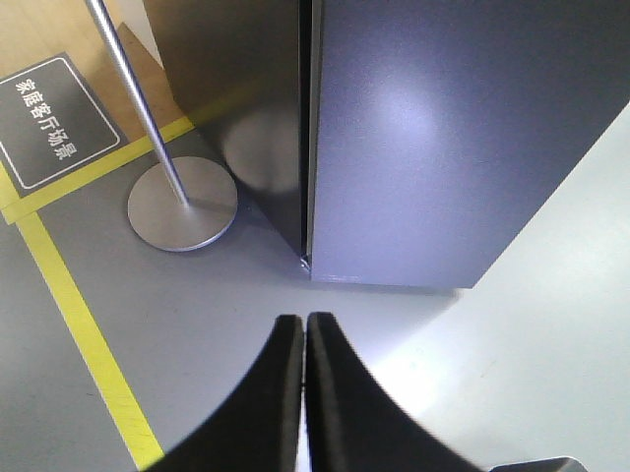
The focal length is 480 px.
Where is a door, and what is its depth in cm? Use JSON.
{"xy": [443, 129], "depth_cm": 61.2}
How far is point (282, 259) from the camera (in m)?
1.17
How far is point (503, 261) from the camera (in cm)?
114.5
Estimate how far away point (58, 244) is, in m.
1.19
